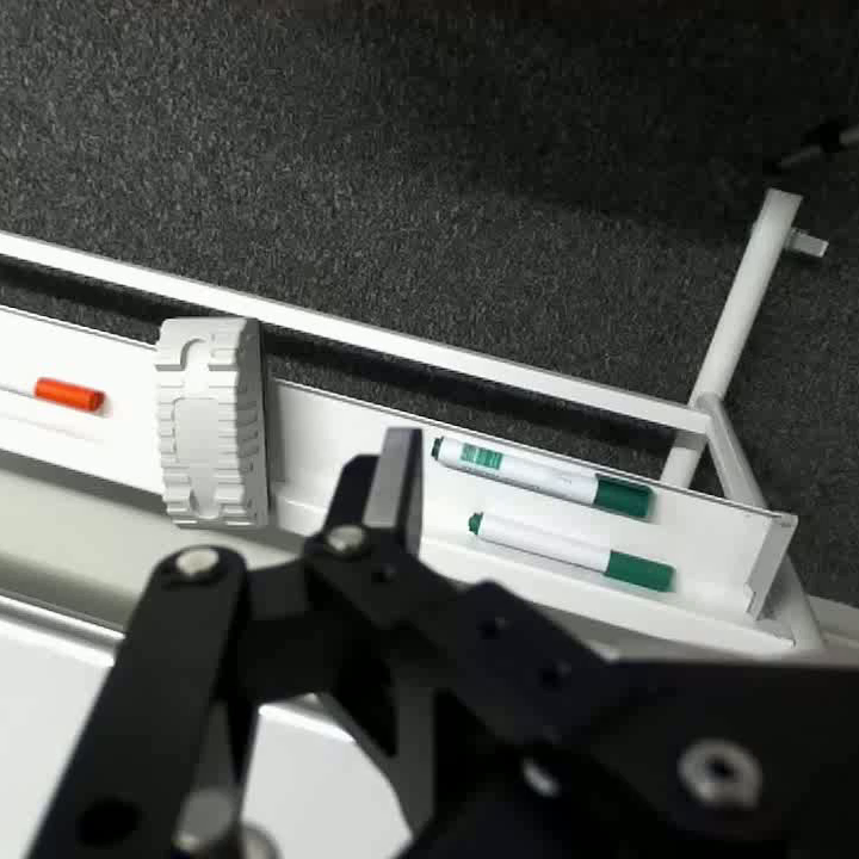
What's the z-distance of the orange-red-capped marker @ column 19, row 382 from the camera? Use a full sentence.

Measured from the camera, the orange-red-capped marker @ column 19, row 382 is 57.8cm away.

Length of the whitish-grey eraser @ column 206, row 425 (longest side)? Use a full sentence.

Based on the photo, the length of the whitish-grey eraser @ column 206, row 425 is estimated at 12.8cm.

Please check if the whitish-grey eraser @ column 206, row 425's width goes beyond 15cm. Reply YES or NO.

NO

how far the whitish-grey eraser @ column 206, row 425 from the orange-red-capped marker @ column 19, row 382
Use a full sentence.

As the crow flies, the whitish-grey eraser @ column 206, row 425 to the orange-red-capped marker @ column 19, row 382 is 18.0cm.

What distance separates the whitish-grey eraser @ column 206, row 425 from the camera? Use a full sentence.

In camera coordinates, the whitish-grey eraser @ column 206, row 425 has a depth of 49.5cm.

